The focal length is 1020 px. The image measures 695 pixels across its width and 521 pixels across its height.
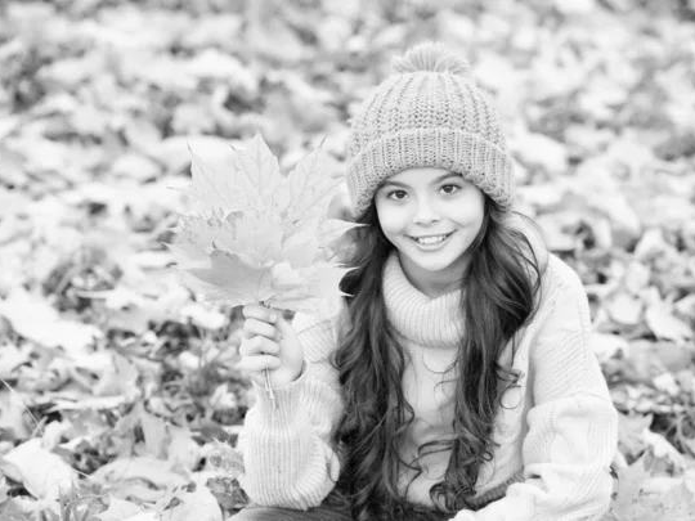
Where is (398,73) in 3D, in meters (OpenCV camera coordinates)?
(0.10, -0.38, 2.07)

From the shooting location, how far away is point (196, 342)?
277 centimetres

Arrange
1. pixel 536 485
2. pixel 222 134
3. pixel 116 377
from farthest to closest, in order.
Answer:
pixel 222 134
pixel 116 377
pixel 536 485

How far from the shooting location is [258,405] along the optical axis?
1925mm

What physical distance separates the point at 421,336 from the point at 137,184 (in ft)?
5.60

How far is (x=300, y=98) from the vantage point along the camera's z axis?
395 cm

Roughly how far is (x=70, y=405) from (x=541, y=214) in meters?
1.69

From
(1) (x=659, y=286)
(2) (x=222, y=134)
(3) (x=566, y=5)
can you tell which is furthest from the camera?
(3) (x=566, y=5)

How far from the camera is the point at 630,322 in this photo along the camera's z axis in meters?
2.88

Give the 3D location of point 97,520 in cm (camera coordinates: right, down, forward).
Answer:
(-50, 52, 203)

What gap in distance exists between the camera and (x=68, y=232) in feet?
10.2

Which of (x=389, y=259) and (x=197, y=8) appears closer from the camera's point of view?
(x=389, y=259)

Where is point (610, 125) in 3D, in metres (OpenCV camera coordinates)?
(1.07, -0.55, 4.17)

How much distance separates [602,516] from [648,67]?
295 centimetres

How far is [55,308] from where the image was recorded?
9.50ft

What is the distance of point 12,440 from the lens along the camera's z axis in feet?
7.93

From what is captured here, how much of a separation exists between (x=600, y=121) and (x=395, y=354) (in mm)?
2408

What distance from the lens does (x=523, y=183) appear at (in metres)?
3.62

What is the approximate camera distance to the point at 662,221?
10.9 feet

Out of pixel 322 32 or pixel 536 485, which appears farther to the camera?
pixel 322 32

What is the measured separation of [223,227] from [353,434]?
73 centimetres

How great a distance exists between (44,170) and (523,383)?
6.91ft

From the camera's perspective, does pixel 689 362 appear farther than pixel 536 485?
Yes
